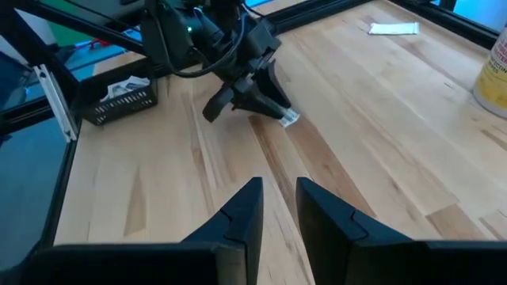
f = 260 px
(1) Could you work out how far sideways the hand needs to shift to line up with the wrapper seen at 288,119? Tell me briefly.
Solution: Just about 3.6 centimeters right.
(2) In the approach direction, what's the distance between the fingertips and the wrapper seen at 288,119? Tell me briefly.
Solution: 30.3 centimeters forward.
